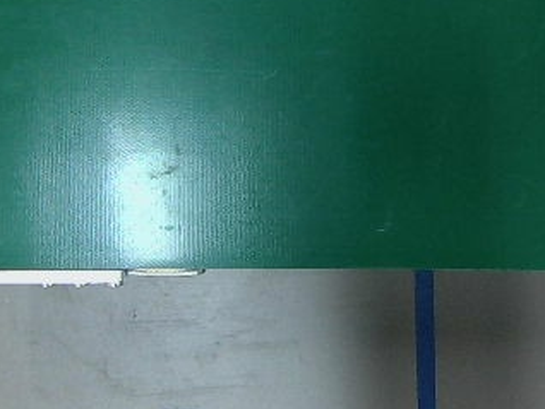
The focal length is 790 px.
Q: Of the point at (417, 351) and the point at (98, 202), which is a longer way from the camera?
A: the point at (417, 351)
Q: The point at (314, 349) vs the point at (247, 31): is the first one farther from the camera? Write 1 for yes and 0 for no.
A: 1
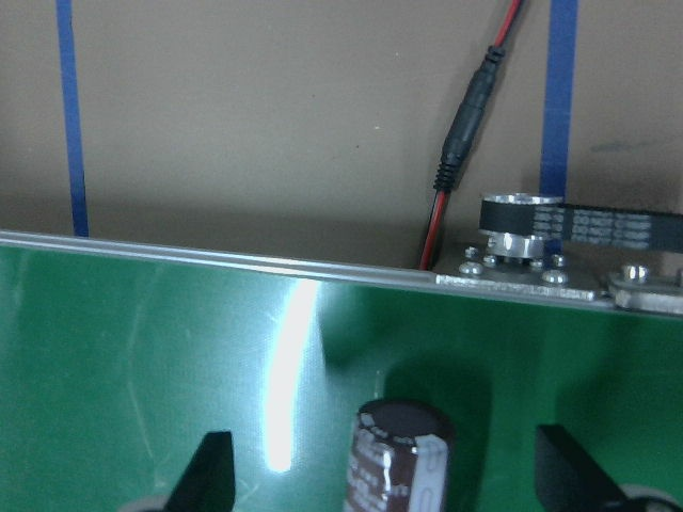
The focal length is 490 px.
Q: Of the point at (501, 459) and the point at (549, 52), which is a longer way from the camera?
A: the point at (549, 52)
Q: The point at (604, 384) vs the point at (329, 465): is the first one farther from the camera? Write 1 for yes and 0 for no.
A: 0
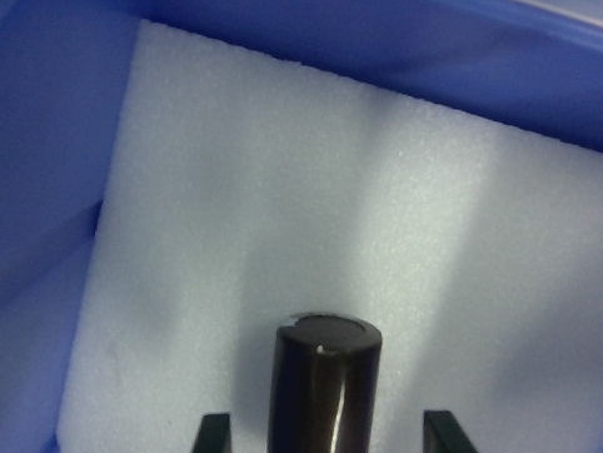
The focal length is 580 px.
Q: Of the point at (353, 21) and the point at (544, 175), which is a longer way from the camera?
A: the point at (544, 175)
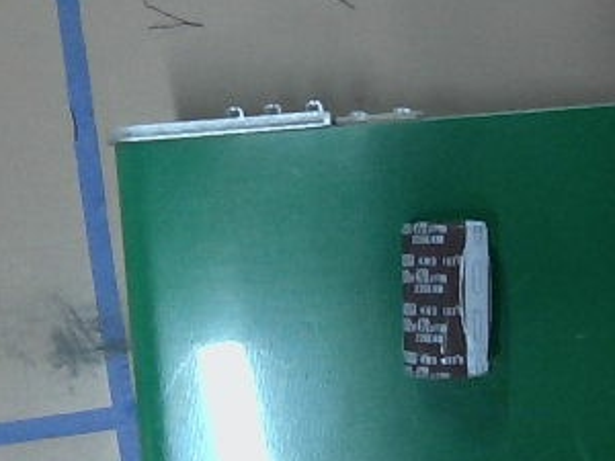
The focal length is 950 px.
Q: Of the point at (484, 181) and the point at (413, 13), which is a longer way from the camera?
A: the point at (413, 13)
